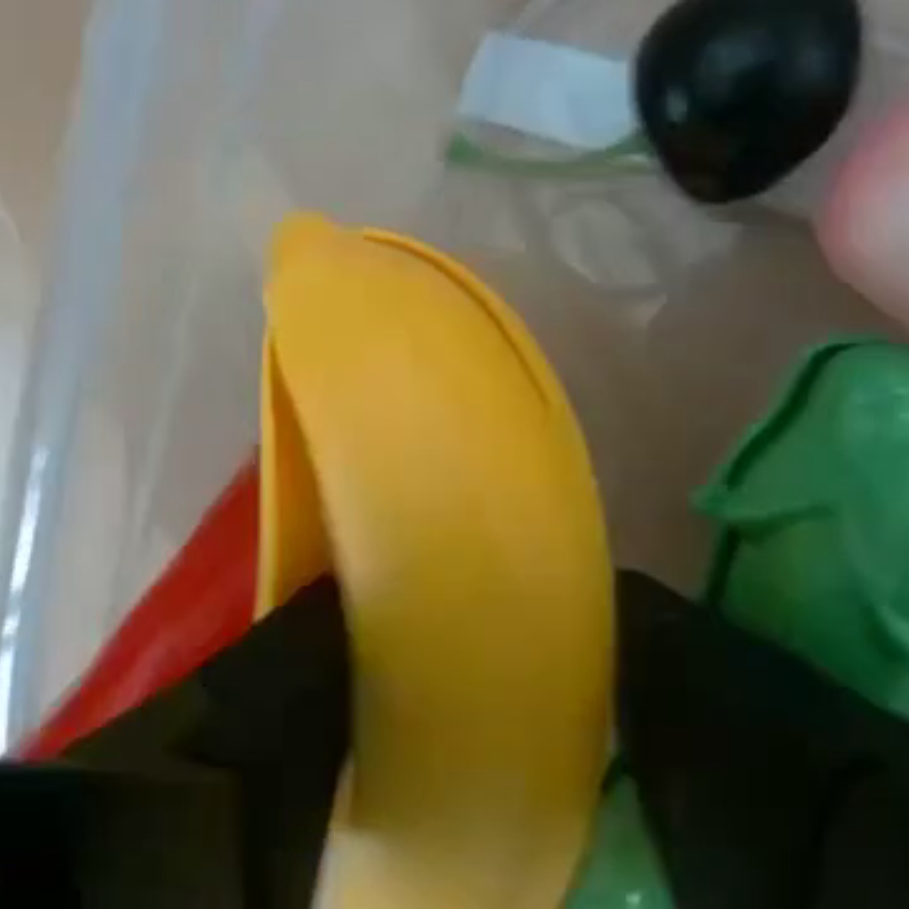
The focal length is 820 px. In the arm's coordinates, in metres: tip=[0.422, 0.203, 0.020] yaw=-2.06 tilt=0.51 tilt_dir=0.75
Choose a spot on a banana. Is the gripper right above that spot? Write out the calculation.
Banana: at (443, 556)
Spot straight below the gripper: (487, 605)
Offset right in the image ≈ 0.005 m (as if seen from straight overhead; perspective puts the point's pixel left of the landing spot)
Offset up in the image ≈ 0.014 m
Image right, in the arm's axes = (cos(yaw), sin(yaw)) = (cos(-2.06), sin(-2.06)) = (-0.470, -0.883)
Image up, in the arm's axes = (-sin(yaw), cos(yaw)) = (0.883, -0.470)
Move = offset right × image right + offset up × image up = 0.005 × (-0.470, -0.883) + 0.014 × (0.883, -0.470) = (0.010, -0.011) m
New position = tip + move = (0.422, 0.203) + (0.010, -0.011) = (0.432, 0.192) m
Distance to move = √(0.010² + (-0.011)²) = 0.015 m
Lined up (within 0.02 m)? 0.015 < 0.02, so yes
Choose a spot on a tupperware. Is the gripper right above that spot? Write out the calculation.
Tupperware: at (140, 281)
Spot straight below the gripper: (487, 605)
Offset right in the image ≈ -0.076 m
Offset up in the image ≈ 0.045 m
Image right, in the arm's axes = (cos(yaw), sin(yaw)) = (cos(-2.06), sin(-2.06)) = (-0.470, -0.883)
Image up, in the arm's axes = (-sin(yaw), cos(yaw)) = (0.883, -0.470)
Move = offset right × image right + offset up × image up = -0.076 × (-0.470, -0.883) + 0.045 × (0.883, -0.470) = (0.075, 0.046) m
New position = tip + move = (0.422, 0.203) + (0.075, 0.046) = (0.497, 0.249) m
Distance to move = √(0.075² + 0.046²) = 0.088 m
Lined up (within 0.02 m)? 0.088 ≥ 0.02, so no
